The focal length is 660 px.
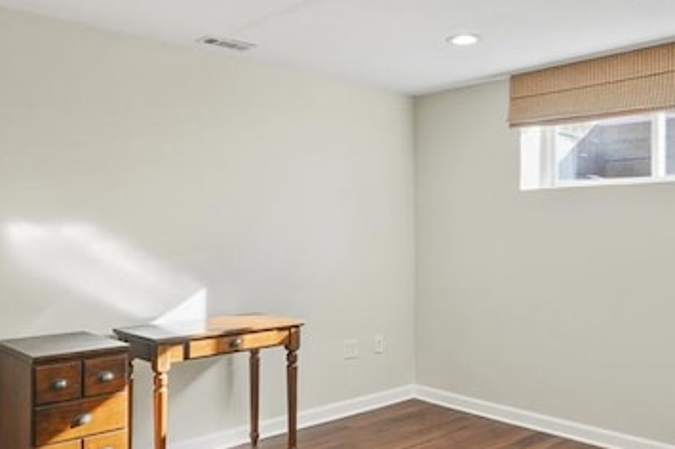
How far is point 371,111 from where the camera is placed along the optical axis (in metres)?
4.64

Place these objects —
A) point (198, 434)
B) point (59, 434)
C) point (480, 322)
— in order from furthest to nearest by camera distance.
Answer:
point (480, 322)
point (198, 434)
point (59, 434)

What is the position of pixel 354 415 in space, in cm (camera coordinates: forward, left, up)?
(444, -11, -129)

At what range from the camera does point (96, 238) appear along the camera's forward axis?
325 centimetres

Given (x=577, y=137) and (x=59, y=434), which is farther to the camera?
(x=577, y=137)

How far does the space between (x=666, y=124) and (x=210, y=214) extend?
2603 millimetres

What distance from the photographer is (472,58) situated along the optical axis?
153 inches

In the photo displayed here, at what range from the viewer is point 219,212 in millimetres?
3770

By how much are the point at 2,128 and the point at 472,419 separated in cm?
330

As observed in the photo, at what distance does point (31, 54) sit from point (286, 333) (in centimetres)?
185

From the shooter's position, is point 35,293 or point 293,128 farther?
point 293,128

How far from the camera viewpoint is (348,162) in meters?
4.48

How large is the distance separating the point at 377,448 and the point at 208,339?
129 centimetres

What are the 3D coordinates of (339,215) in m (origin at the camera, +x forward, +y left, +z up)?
(4.43, -0.01, 0.05)

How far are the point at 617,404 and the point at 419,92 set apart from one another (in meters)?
2.43

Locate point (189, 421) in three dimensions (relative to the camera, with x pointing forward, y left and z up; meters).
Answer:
(3.59, 0.82, -1.09)

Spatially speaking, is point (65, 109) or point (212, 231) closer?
point (65, 109)

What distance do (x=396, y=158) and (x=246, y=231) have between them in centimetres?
143

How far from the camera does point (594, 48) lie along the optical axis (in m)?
3.72

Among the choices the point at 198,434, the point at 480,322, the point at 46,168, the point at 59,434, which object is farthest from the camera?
the point at 480,322

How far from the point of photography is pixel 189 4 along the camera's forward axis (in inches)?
116

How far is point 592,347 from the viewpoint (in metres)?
3.97

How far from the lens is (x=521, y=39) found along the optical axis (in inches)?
138
